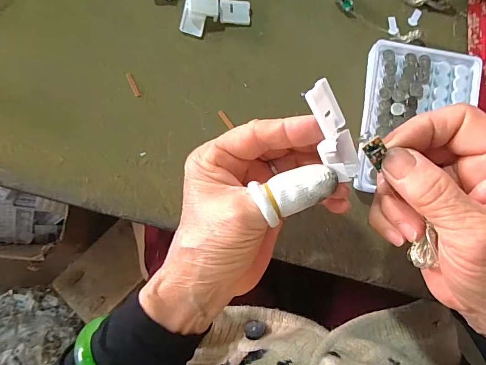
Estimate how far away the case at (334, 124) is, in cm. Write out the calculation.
Edge pixels: (314, 84), (347, 183)
True size ≈ 5.6 cm
Apparent size = sqrt((347 - 314)^2 + (183 - 84)^2) = 104 px
Focal length ≈ 360 px
Distance from the camera = focal length * true size / apparent size = 360 * 5.6 / 104 = 19.4 cm
